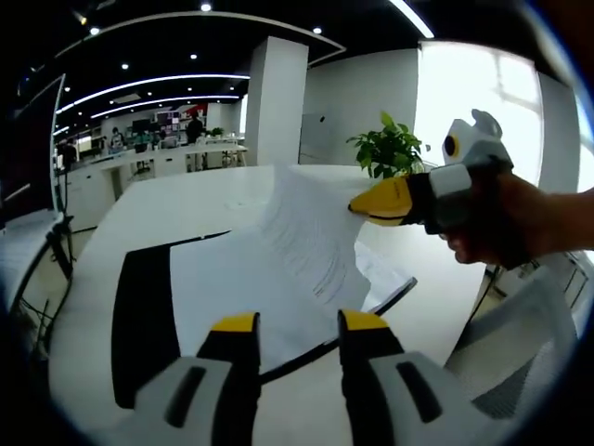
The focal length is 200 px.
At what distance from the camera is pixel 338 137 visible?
9.926 feet

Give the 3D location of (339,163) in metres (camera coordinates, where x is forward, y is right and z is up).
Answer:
(3.128, 0.673, 1.000)

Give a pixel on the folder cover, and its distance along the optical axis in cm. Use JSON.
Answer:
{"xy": [144, 306], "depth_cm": 19.9}

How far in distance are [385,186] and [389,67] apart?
3.21m

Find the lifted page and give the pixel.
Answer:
(305,231)

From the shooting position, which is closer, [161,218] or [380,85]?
[161,218]

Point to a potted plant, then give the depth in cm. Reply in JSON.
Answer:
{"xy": [386, 150], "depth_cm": 79.6}

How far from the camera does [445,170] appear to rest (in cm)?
10.8

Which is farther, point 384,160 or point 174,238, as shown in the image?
point 384,160

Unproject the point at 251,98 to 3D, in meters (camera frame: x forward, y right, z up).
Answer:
(2.589, -0.748, 1.980)

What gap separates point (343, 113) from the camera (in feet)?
9.35

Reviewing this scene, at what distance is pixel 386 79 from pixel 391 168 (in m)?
2.47

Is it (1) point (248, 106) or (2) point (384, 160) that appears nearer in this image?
(2) point (384, 160)

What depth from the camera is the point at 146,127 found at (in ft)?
11.57

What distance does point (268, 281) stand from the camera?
281mm

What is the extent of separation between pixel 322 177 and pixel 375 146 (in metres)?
0.32

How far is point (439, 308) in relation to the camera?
0.796 ft

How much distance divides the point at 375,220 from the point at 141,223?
0.55 metres

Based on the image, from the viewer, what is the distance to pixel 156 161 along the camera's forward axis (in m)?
1.74

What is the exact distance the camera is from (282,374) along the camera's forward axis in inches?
6.30
